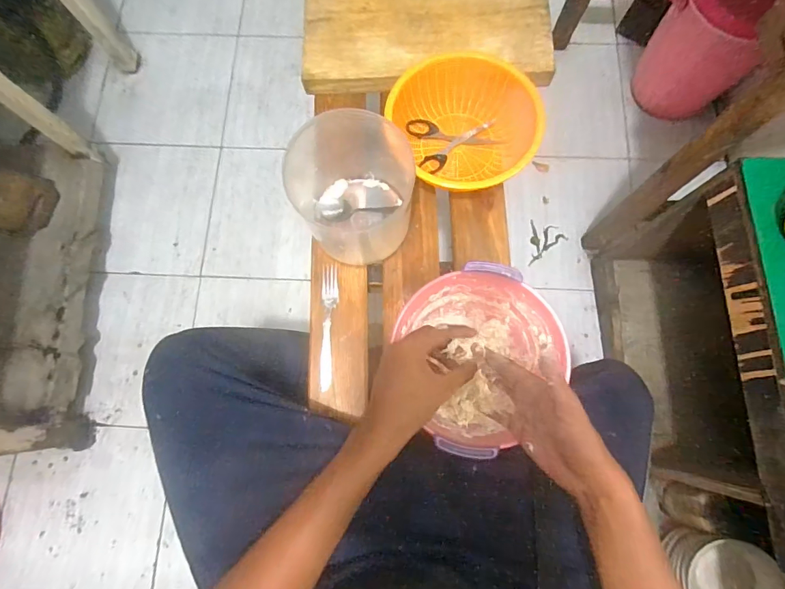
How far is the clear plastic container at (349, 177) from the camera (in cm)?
57.7
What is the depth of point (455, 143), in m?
0.657
